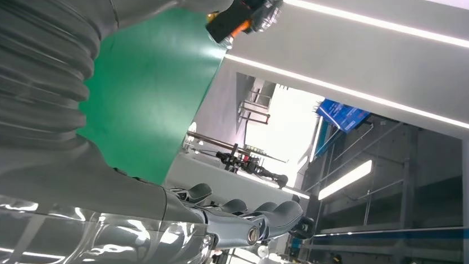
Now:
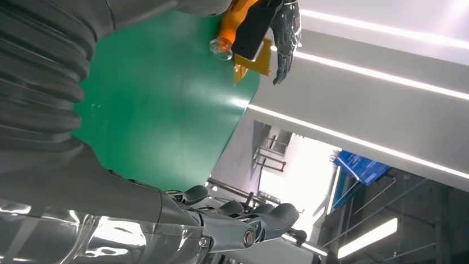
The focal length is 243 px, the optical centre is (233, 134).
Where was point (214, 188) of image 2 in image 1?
[200, 142]
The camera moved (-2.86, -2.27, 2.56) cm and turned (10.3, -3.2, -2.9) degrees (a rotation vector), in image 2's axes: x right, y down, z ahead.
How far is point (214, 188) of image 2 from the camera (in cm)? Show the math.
Match in image 1: (200, 142)
Lens distortion: small
Corrected for the turn = (200, 142) rotated by (-10.3, 3.2, 2.9) degrees = (212, 185)
Shift in y = 185 − 188 = -3 px, too small to triangulate
Depth by eye ≈ 229.7 cm
